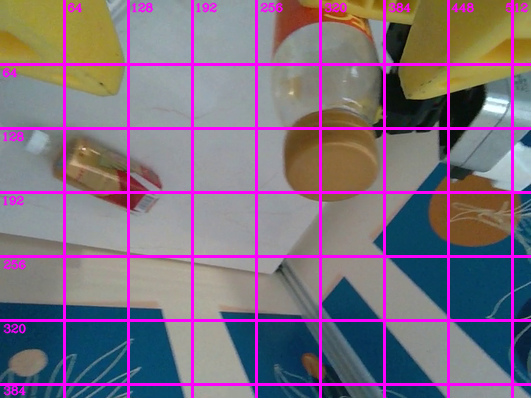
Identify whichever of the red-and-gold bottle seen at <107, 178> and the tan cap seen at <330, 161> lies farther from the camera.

the red-and-gold bottle

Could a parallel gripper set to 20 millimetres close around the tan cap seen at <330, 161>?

no

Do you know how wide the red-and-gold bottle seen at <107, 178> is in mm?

66 millimetres

